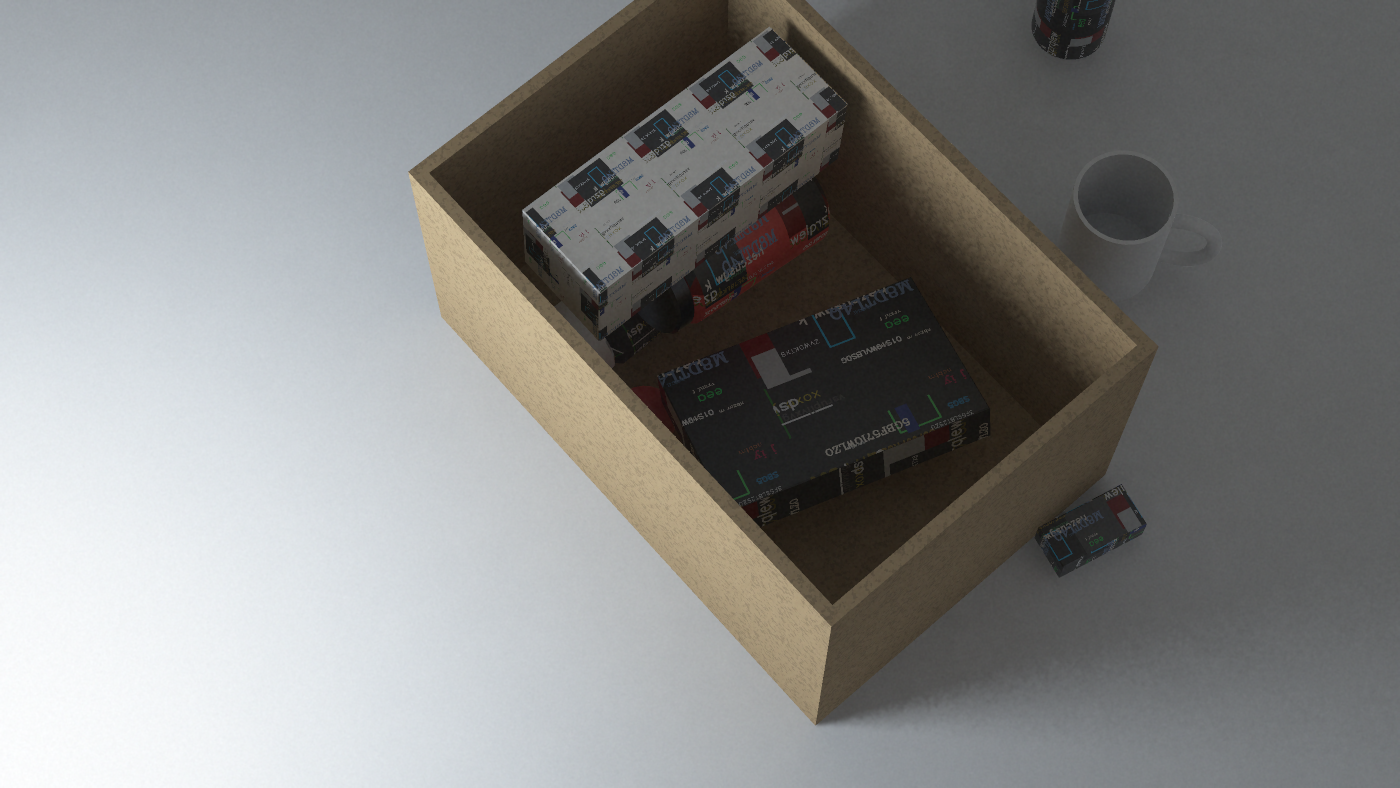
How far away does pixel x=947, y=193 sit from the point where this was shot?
About 1.63 m
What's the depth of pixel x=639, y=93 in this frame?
About 1.72 m
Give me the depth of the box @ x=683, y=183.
About 1.60 m
